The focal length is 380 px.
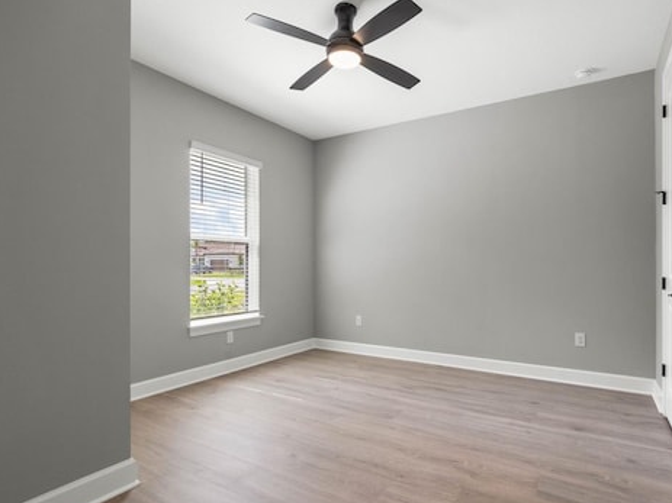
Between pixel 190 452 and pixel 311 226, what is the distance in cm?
338

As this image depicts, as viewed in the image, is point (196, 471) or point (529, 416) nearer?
point (196, 471)

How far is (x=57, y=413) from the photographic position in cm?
174

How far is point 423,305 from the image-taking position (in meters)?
4.32

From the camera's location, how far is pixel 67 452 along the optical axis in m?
1.76

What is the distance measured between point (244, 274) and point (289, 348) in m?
1.12

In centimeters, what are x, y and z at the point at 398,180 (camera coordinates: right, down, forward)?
(77, -85, 459)

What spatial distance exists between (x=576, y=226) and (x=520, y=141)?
1028 mm

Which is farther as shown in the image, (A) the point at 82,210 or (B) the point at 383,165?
(B) the point at 383,165

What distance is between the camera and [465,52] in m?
3.03

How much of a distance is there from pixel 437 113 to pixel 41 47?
3556mm

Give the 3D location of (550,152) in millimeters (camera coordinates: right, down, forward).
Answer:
(2110, -960, 3601)

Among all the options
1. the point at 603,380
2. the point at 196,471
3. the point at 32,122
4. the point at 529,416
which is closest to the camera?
the point at 32,122

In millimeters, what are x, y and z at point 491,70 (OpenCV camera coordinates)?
(1362, -1570, 3277)

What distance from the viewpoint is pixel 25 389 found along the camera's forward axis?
1.66m

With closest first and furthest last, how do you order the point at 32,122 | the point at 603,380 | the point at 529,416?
the point at 32,122, the point at 529,416, the point at 603,380

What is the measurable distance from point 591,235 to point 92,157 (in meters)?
3.82

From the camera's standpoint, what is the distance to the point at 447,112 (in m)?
4.24

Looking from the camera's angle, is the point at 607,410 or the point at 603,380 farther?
the point at 603,380

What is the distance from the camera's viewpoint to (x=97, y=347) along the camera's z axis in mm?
1882

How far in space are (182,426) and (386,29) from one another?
2928 mm

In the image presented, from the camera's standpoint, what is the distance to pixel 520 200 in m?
3.75

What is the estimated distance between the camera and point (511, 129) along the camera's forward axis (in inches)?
151
